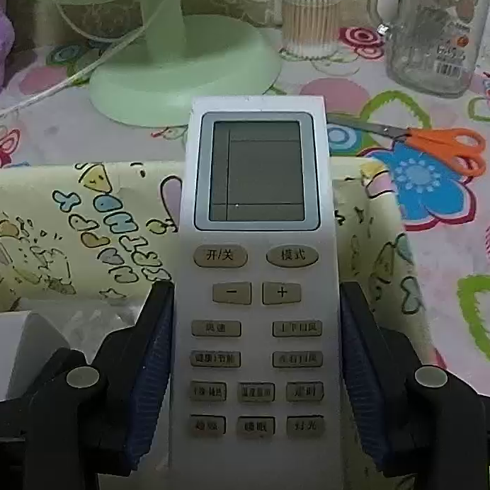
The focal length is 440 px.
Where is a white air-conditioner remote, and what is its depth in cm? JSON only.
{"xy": [257, 368], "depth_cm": 10.0}
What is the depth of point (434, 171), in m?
0.282
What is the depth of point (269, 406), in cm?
9.6
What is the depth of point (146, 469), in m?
0.155
